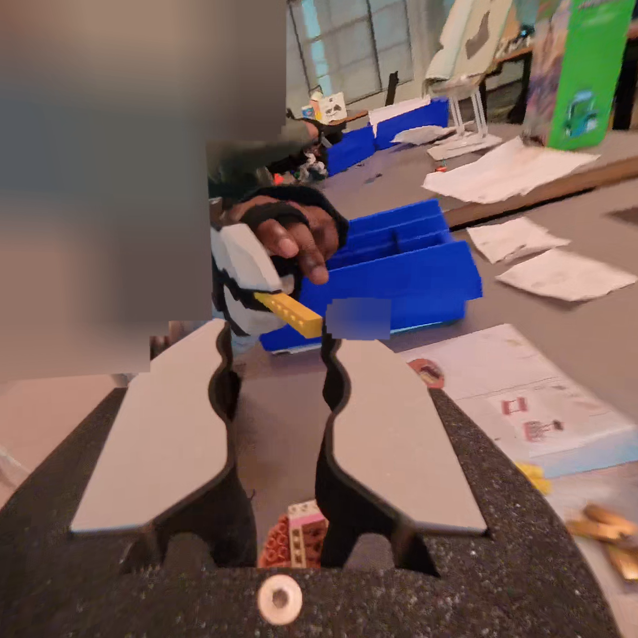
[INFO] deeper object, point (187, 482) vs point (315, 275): point (315, 275)
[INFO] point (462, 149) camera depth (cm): 110.8
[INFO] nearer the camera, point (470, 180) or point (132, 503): point (132, 503)
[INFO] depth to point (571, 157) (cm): 74.6
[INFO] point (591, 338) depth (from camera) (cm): 38.8
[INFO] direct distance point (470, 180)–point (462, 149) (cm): 40.1
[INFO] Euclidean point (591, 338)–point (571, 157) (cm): 51.0
